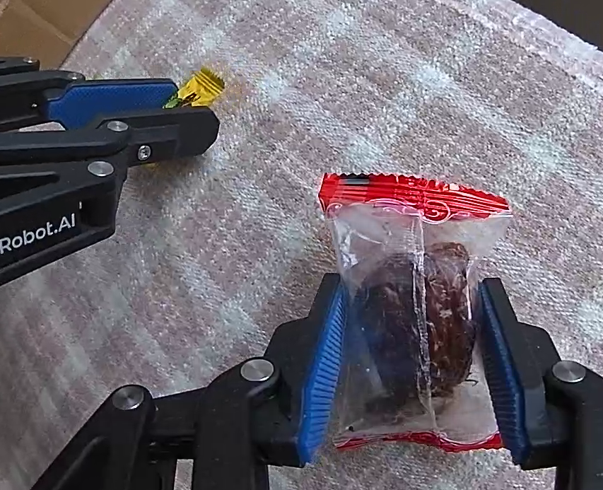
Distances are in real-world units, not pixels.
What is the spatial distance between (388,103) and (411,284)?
7.4 centimetres

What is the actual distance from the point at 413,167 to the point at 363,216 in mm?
38

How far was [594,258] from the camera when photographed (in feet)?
0.390

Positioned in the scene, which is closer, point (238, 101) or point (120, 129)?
point (120, 129)

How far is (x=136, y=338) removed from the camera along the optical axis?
0.576 ft

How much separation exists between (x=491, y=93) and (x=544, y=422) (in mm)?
117

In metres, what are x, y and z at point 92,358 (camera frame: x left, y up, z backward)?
(0.099, -0.054, -0.183)

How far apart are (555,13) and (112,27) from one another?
68.3cm

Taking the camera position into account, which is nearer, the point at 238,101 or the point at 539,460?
the point at 539,460

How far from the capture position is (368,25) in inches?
6.25

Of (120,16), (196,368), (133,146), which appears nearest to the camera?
(133,146)

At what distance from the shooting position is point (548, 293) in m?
0.124

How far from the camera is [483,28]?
0.141 m

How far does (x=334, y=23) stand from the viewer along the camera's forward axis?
164 mm

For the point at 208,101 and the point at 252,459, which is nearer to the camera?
the point at 252,459

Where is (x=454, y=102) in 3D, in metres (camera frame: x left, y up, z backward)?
(-0.054, 0.050, -0.142)

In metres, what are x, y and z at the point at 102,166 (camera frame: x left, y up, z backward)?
(0.052, 0.018, -0.104)

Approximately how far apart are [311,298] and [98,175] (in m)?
0.082

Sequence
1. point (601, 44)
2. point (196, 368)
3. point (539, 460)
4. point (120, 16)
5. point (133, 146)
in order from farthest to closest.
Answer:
point (601, 44) → point (120, 16) → point (196, 368) → point (133, 146) → point (539, 460)

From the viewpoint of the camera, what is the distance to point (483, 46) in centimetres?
14.1

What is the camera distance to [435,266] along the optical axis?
11.1 centimetres

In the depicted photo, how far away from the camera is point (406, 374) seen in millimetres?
106

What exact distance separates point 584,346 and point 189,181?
0.160 metres
